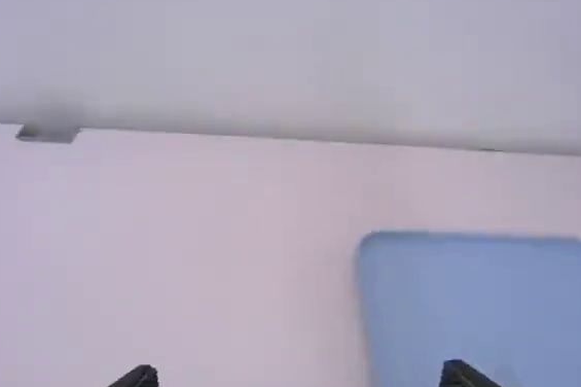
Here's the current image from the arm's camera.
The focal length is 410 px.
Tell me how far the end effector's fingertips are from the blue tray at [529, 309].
~35.3 cm
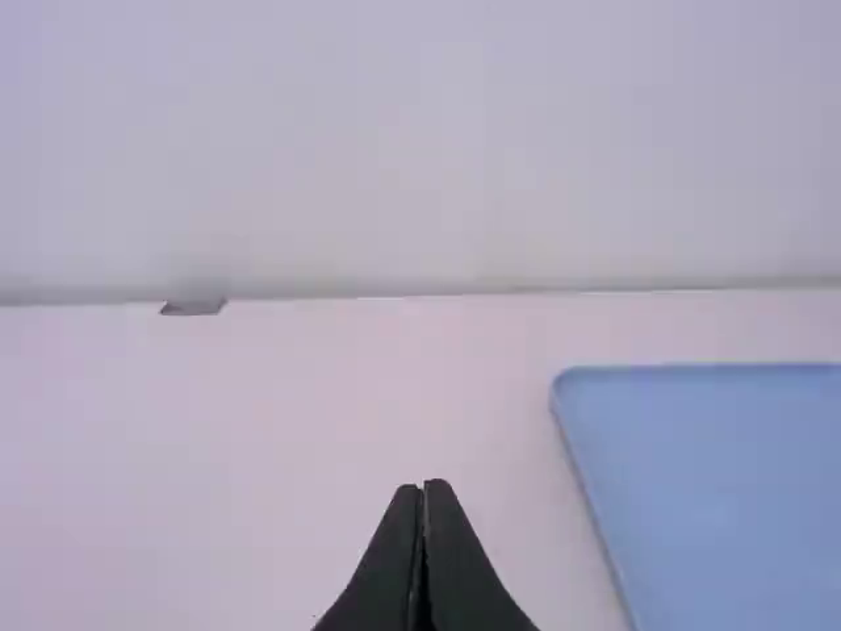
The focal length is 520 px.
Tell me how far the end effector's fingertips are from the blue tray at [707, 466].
~32.9 cm
